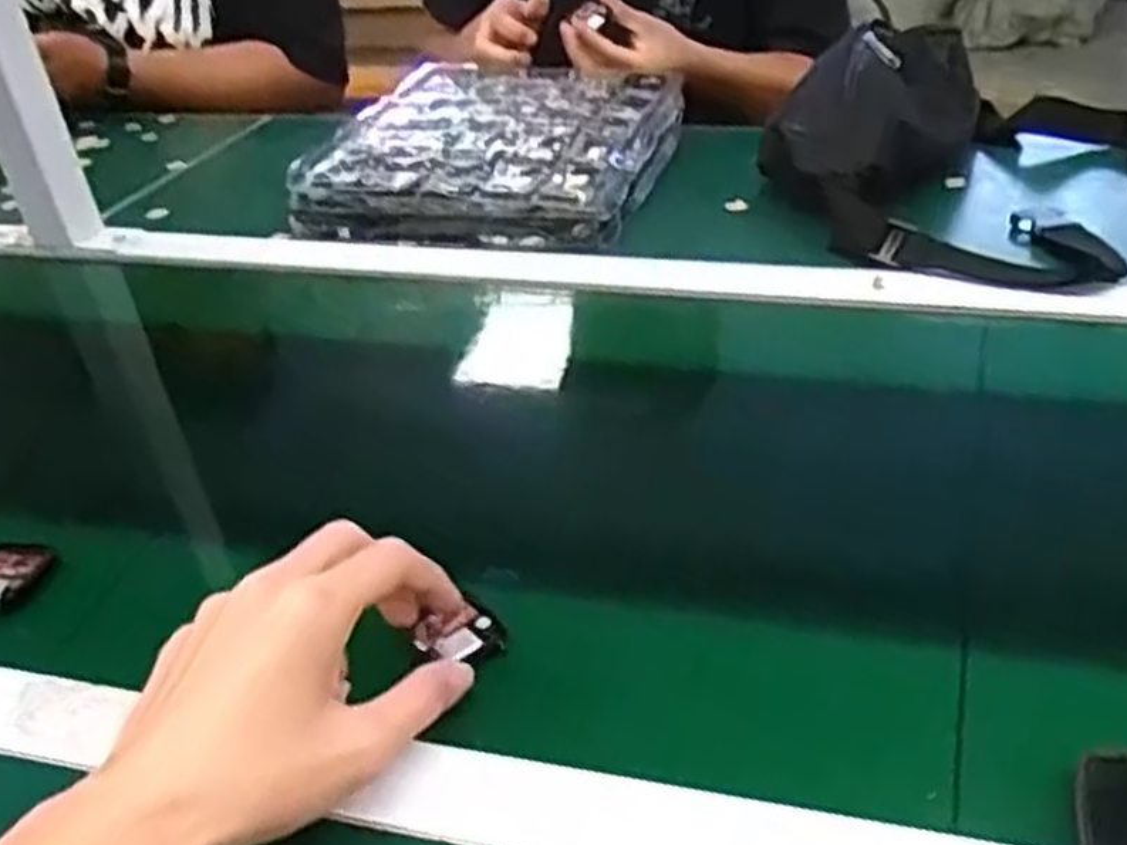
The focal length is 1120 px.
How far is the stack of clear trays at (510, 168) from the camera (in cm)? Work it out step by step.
Opposite edges: (292, 163), (659, 178)
True size ≈ 31.4 cm
Apparent size = sqrt((659 - 292)^2 + (178 - 163)^2) = 367 px
Depth = focal length * true size / apparent size = 1120 * 31.4 / 367 = 95.8 cm
